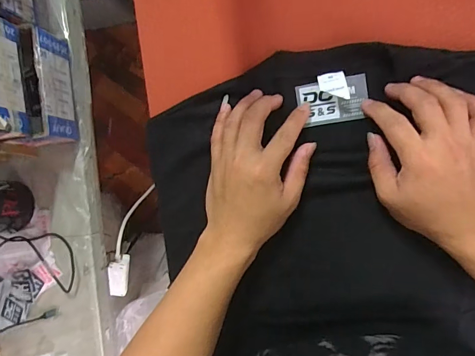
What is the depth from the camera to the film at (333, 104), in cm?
35.5
